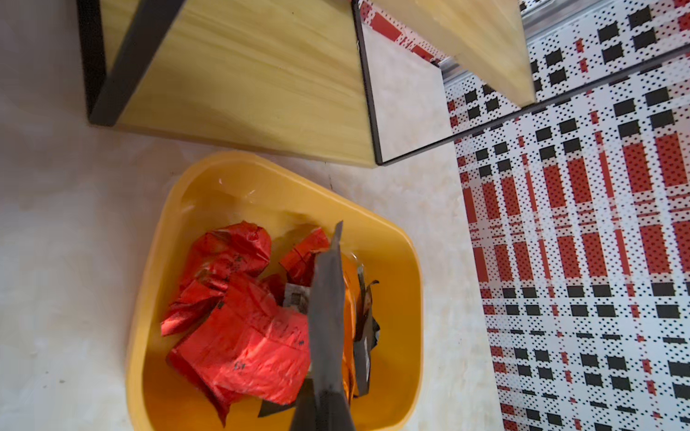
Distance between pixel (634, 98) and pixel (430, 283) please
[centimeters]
39.2

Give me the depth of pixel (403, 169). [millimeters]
461

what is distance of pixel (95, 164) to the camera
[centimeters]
18.0

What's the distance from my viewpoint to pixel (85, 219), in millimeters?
172

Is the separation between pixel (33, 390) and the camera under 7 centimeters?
No

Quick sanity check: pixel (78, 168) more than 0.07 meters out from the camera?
Yes

